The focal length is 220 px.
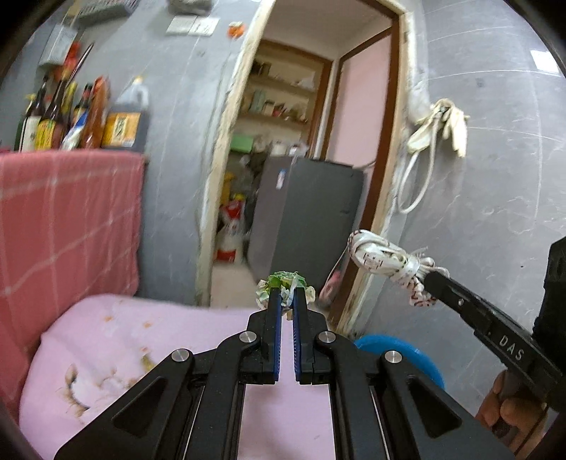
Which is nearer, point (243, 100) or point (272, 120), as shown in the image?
point (243, 100)

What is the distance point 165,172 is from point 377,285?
101.5cm

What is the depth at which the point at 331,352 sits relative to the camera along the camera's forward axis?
70mm

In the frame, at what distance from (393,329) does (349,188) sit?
813 millimetres

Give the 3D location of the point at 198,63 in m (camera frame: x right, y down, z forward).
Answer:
(-0.273, -0.555, 0.482)

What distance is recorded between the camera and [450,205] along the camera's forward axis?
66.5 cm

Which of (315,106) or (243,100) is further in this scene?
(315,106)

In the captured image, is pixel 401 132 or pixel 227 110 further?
pixel 401 132

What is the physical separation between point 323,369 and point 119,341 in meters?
0.283

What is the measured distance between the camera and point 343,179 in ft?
3.875

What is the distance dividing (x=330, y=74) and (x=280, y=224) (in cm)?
169.8

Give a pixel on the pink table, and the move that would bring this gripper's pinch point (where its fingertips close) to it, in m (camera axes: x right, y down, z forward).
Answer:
(142, 339), offset (-0.196, 0.105, 0.098)

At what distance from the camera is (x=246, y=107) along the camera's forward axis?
5.449ft

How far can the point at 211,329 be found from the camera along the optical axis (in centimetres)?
29.6

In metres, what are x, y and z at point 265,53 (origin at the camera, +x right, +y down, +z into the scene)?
(-0.181, -1.789, 1.522)

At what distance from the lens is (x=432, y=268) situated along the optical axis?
14.9 cm

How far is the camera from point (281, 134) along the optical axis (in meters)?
1.883

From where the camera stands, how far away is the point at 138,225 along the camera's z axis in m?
0.535
